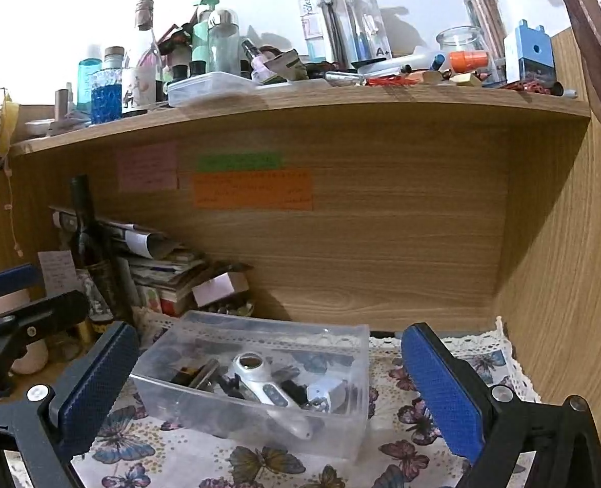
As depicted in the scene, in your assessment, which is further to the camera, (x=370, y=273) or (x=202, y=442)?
(x=370, y=273)

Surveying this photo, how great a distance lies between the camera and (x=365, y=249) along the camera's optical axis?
1.621ft

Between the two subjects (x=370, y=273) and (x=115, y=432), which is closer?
(x=115, y=432)

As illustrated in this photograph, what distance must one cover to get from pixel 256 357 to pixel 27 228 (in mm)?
446

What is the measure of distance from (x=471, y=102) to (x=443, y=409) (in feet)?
0.772

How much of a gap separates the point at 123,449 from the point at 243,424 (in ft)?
0.483

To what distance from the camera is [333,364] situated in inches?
16.81

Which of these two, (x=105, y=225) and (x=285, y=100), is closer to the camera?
(x=285, y=100)

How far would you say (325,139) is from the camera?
0.455 meters

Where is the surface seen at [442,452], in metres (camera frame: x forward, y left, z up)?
(0.259, -0.158, -0.220)

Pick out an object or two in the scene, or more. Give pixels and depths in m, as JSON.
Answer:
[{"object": "box", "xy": [328, 431], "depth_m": 0.257}]

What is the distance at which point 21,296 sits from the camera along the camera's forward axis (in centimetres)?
33.2

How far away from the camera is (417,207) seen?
18.05 inches

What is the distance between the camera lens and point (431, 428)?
295 millimetres

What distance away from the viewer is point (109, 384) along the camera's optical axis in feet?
0.260

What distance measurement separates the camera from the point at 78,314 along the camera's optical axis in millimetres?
132

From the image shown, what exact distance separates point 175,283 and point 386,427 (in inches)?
14.33

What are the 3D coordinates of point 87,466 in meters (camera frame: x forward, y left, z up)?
(0.218, 0.219, -0.244)
